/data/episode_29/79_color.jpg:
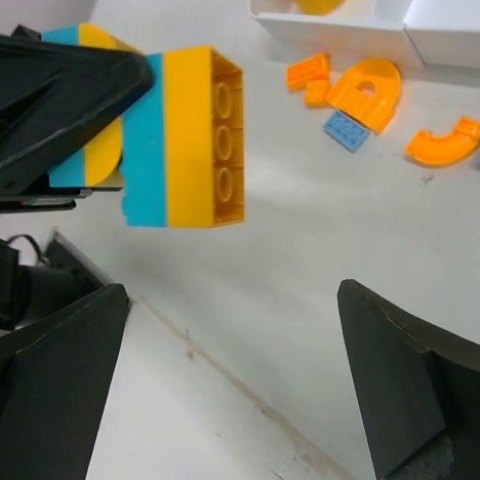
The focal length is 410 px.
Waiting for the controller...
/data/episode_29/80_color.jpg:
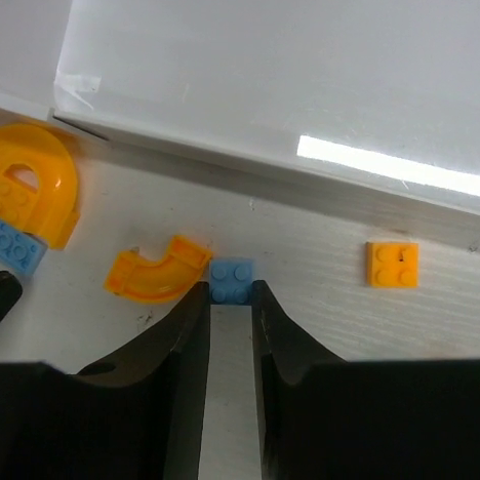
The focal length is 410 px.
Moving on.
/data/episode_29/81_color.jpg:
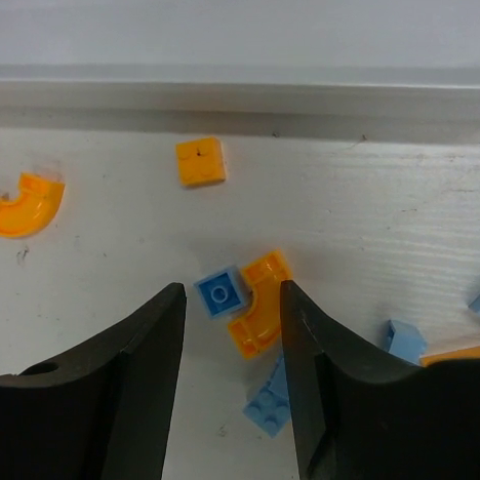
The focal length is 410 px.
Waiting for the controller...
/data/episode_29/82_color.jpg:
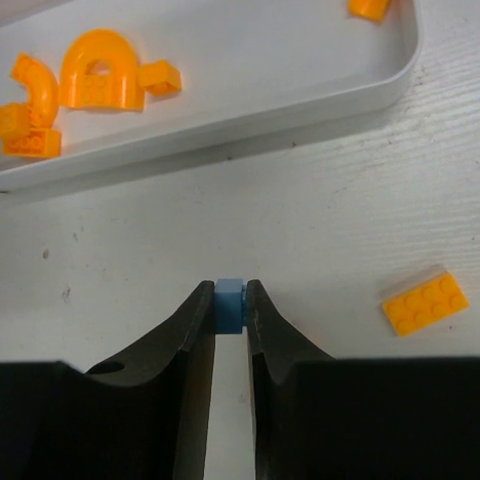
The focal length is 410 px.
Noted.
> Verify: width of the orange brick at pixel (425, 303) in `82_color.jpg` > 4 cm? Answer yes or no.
no
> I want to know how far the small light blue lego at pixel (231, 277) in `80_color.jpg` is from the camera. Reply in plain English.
I'd say 14.8 cm.
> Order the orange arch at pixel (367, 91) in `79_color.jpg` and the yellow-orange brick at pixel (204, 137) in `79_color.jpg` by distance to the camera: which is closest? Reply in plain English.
It looks like the yellow-orange brick is nearer.
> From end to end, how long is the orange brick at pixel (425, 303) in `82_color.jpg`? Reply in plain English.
It's 3.2 cm long.
